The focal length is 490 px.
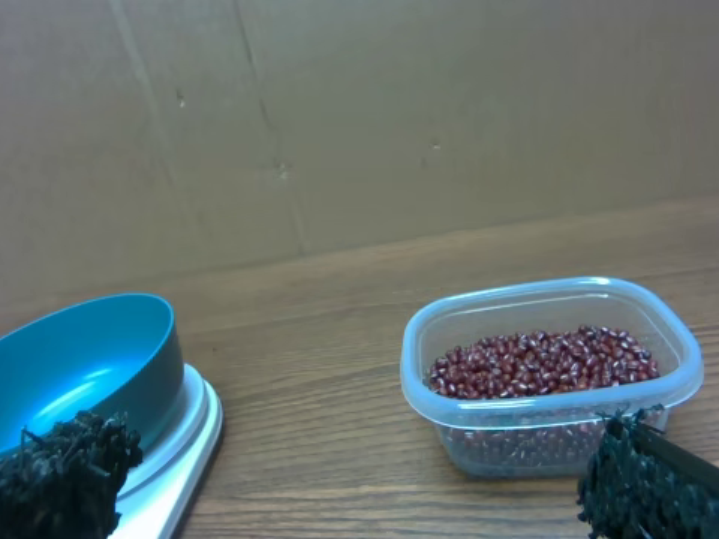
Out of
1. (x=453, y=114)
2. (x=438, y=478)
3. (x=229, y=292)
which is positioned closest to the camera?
(x=438, y=478)

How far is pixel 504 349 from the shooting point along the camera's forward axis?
319 millimetres

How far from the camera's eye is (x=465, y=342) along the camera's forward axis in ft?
1.116

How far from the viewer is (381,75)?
0.548m

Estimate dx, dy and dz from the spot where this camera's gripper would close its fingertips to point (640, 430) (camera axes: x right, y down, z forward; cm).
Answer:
(4.8, -0.6, -1.2)

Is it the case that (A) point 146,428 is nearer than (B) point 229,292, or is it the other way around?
(A) point 146,428

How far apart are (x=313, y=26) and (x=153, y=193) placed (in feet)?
0.966

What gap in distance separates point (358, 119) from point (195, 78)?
0.647ft

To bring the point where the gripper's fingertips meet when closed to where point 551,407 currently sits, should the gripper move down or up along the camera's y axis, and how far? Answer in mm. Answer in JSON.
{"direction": "down", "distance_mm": 33}

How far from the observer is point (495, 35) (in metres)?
0.520

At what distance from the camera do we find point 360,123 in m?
0.573

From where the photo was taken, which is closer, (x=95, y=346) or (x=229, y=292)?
(x=95, y=346)

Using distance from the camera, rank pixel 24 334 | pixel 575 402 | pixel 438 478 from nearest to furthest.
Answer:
1. pixel 575 402
2. pixel 438 478
3. pixel 24 334

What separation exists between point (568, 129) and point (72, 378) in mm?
557

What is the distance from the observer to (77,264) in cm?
69.1

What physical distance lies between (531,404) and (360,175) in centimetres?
41.3

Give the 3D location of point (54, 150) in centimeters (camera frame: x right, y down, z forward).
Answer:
(-39.0, -15.3, 62.0)

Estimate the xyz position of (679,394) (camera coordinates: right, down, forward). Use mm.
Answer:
(152, 59, 227)

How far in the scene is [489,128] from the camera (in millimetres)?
562

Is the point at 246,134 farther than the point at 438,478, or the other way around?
the point at 246,134

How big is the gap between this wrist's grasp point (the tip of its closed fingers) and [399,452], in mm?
242

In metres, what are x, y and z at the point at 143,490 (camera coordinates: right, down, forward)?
(-0.137, 0.140, 0.308)

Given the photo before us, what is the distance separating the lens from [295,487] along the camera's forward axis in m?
0.314

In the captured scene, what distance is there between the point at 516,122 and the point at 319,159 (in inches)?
9.26

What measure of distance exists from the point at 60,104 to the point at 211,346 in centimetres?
37.0

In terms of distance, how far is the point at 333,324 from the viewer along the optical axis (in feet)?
1.585

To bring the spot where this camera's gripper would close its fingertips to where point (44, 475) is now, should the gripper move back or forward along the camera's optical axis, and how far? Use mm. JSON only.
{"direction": "back", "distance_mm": 23}
